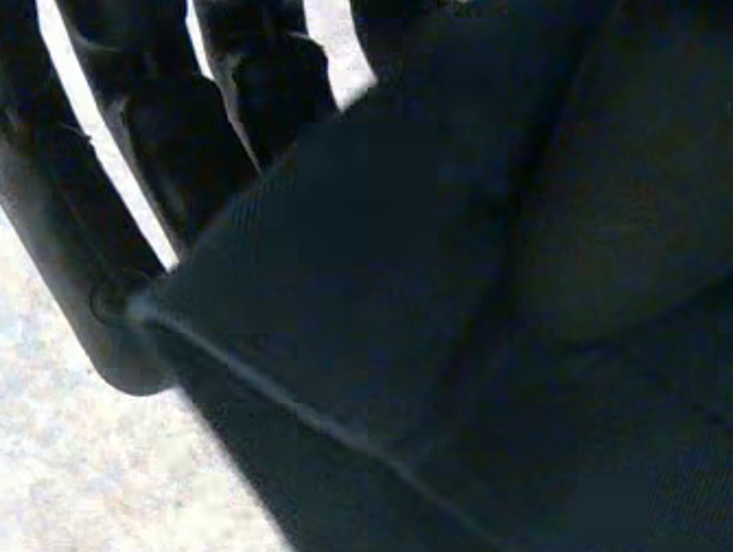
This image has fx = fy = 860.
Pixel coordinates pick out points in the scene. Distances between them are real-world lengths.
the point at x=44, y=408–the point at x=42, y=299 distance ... 0.069 meters.
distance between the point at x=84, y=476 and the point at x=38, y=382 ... 0.066 meters.
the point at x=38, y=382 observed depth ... 0.537 meters.
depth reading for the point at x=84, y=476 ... 0.538 meters.
